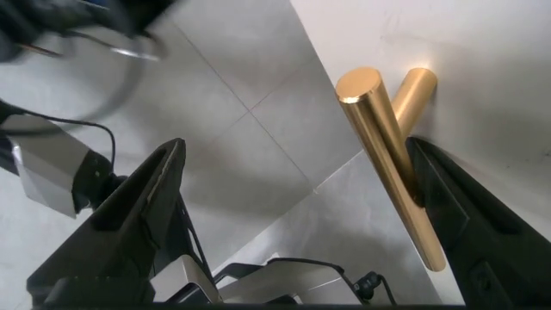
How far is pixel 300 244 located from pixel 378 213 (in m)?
0.25

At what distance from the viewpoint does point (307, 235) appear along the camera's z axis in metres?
0.86

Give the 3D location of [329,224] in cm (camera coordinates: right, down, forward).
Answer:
(16.1, 20.8, 83.8)

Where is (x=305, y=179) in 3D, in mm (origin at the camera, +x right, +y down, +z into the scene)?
(93, 78, 875)

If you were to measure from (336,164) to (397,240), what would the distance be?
27.7 cm

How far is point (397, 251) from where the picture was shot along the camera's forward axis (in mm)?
696

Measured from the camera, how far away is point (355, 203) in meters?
0.82

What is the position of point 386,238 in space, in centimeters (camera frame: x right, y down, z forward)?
(28.8, 21.6, 72.3)

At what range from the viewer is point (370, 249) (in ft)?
2.40

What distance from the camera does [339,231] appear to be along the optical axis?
0.81m

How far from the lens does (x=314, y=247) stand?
0.83 m

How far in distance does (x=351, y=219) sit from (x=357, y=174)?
14.2 centimetres

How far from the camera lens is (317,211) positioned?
2.904ft

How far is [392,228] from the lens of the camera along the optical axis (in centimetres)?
72.8

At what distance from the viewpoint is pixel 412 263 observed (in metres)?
0.67
